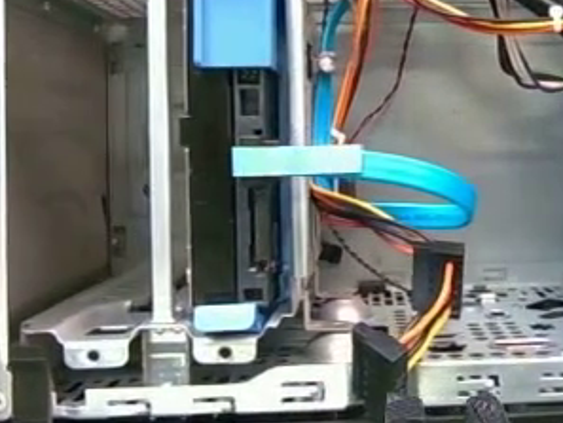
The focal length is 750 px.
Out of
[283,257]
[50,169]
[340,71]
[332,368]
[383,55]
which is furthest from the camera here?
[383,55]

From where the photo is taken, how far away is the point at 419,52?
0.36m

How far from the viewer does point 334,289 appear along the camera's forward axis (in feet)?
1.20

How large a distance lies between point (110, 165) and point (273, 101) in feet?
0.56

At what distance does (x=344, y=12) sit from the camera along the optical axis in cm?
29.6

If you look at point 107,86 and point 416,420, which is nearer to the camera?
point 416,420

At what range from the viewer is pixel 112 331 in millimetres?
235

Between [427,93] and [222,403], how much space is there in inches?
8.10

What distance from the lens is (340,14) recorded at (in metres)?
0.29

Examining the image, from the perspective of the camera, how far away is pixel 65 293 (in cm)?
30.7

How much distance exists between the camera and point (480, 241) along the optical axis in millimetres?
363

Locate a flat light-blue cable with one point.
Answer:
[372,171]

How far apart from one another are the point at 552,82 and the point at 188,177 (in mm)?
178

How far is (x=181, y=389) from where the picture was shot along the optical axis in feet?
0.69

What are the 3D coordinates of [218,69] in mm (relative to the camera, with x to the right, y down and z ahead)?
(-17, -40, 214)

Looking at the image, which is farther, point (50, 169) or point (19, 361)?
point (50, 169)

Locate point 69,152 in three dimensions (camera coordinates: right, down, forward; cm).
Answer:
(-8.5, -2.5, 32.3)

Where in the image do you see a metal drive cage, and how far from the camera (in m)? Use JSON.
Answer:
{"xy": [110, 143], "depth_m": 0.371}

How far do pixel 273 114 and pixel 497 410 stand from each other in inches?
4.25

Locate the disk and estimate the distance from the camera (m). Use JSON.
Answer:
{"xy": [236, 114], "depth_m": 0.217}
